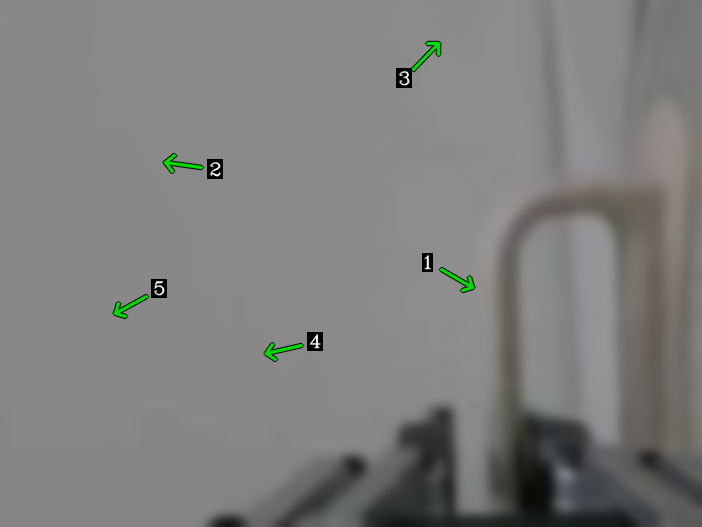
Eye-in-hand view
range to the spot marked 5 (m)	0.574
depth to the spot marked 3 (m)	0.528
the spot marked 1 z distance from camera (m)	0.548
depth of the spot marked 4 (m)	0.569
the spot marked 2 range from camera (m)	0.556
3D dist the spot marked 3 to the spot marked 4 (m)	0.223
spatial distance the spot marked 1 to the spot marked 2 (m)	0.208
